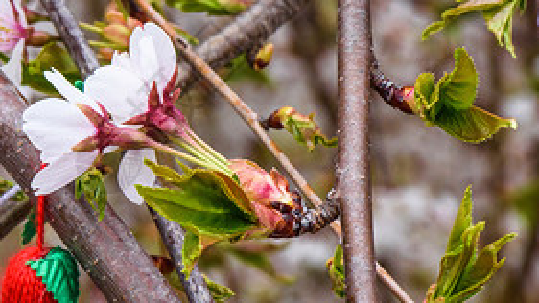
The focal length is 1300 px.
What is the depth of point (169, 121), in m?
0.348
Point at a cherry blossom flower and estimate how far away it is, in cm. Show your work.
Location: (73, 137)
Edges: (27, 110), (140, 177)
Size in pixels = √((140 - 27)² + (177 - 110)²) = 131 px
True size ≈ 3.4 cm
Distance = focal length · true size / size in pixels = 1300 · 3.4 / 131 = 33.7 cm
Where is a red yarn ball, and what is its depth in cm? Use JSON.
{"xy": [31, 298], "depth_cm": 37.2}
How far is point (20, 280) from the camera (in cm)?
37.4
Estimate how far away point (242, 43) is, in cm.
45.0
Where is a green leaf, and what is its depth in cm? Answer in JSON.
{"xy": [461, 269], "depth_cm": 32.1}
